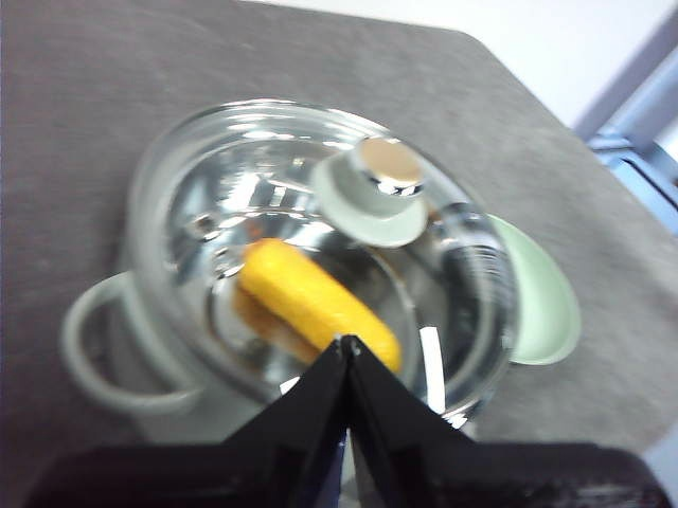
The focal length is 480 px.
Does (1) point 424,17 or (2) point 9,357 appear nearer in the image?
(2) point 9,357

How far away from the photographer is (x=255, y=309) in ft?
1.143

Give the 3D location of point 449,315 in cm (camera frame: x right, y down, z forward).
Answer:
(7.5, 4.5, 35.1)

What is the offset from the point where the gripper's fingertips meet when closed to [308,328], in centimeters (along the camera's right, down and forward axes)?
(-2.6, 2.4, 19.6)

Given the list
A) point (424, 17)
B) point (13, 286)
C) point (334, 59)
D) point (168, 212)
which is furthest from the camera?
point (424, 17)

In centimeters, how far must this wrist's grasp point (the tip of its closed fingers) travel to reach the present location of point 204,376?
10.0

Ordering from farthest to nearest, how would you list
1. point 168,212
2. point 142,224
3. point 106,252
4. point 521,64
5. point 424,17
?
point 521,64, point 424,17, point 106,252, point 168,212, point 142,224

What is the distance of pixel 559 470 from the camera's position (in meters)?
0.053

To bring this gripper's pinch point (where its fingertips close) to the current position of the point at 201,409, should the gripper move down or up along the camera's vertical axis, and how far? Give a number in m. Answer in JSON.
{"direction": "down", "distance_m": 0.045}

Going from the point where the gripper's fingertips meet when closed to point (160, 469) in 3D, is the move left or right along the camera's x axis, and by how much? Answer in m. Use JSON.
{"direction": "left", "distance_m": 0.021}

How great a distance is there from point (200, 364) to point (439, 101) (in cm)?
71.0

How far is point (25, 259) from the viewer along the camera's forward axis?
1.153ft

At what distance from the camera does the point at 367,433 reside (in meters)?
0.091

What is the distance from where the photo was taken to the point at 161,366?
0.216 m

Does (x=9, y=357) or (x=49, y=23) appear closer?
(x=9, y=357)

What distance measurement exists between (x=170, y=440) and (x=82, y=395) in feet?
0.282

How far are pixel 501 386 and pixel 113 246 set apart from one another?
36.2cm

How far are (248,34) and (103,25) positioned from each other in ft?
0.647

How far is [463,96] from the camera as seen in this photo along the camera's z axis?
2.821 feet

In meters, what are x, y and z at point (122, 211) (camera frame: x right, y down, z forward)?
(-0.191, -0.037, 0.411)

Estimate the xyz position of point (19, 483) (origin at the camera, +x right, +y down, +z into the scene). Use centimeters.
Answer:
(-18.4, 12.8, 26.8)

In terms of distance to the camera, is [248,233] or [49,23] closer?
[248,233]

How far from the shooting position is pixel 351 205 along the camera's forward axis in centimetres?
25.5

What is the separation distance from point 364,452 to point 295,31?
77.7 cm

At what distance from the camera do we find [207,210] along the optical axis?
32.0cm

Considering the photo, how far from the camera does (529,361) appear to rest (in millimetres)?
446

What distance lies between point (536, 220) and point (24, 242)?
23.53 inches
